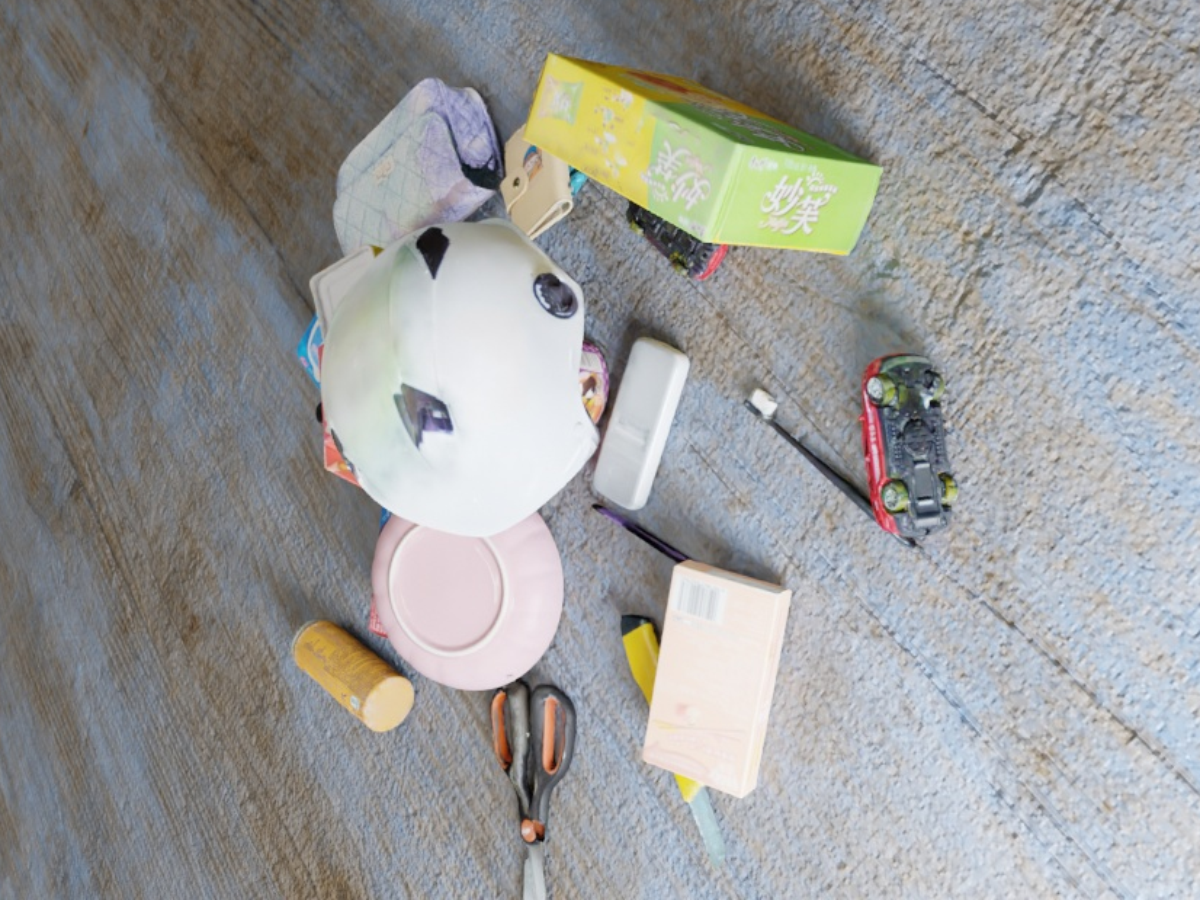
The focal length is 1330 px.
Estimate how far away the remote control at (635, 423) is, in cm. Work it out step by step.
Edge pixels: (665, 343), (613, 504)
Physical span across the line of sight ≈ 13.7 cm
Span in the image = √((665 − 613)² + (504 − 343)²) = 169 px
Distance = focal length × physical span / span in the image = 1330 × 13.7 / 169 = 107.8 cm
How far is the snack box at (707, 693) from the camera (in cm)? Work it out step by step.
Edge pixels: (735, 572), (697, 781)
Physical span across the line of sight ≈ 15.7 cm
Span in the image = √((735 − 697)² + (781 − 572)²) = 212 px
Distance = focal length × physical span / span in the image = 1330 × 15.7 / 212 = 98.5 cm
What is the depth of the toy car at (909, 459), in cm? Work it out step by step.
Edge pixels: (890, 353), (915, 543)
Physical span across the line of sight ≈ 12.6 cm
Span in the image = √((915 − 890)² + (543 − 353)²) = 192 px
Distance = focal length × physical span / span in the image = 1330 × 12.6 / 192 = 87.3 cm
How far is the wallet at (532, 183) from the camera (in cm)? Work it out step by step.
Edge pixels: (524, 127), (524, 232)
Physical span across the line of sight ≈ 9.2 cm
Span in the image = 232 − 127 = 105 px
Distance = focal length × physical span / span in the image = 1330 × 9.2 / 105 = 116.5 cm
